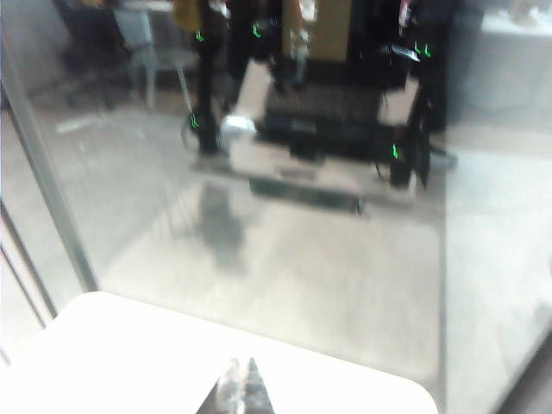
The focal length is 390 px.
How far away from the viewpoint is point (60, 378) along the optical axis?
2.218 feet

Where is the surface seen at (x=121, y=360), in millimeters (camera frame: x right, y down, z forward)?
(-286, 279, 707)

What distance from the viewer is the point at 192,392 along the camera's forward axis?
664mm

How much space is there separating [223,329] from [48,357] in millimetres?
314

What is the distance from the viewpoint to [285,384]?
679mm

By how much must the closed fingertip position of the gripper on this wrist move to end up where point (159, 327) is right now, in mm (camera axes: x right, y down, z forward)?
(-229, 200, 672)

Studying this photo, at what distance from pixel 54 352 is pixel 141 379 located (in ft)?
0.585

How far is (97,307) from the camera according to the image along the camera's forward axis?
0.803 metres

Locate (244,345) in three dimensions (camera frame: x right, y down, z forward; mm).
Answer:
(-68, 263, 740)

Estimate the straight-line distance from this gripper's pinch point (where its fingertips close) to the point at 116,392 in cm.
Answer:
68.2

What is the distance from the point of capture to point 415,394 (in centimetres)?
67.1

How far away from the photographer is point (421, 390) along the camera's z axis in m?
0.678

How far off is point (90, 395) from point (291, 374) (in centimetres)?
33.7

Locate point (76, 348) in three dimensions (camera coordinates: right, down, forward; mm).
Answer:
(-377, 262, 726)

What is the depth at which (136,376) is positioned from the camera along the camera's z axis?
26.89 inches

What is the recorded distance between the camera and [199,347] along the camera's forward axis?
0.734 meters

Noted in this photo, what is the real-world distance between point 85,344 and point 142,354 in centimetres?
11.1

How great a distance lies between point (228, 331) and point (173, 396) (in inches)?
5.94

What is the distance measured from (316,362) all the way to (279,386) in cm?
8.2

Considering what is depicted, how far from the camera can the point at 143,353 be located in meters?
0.720
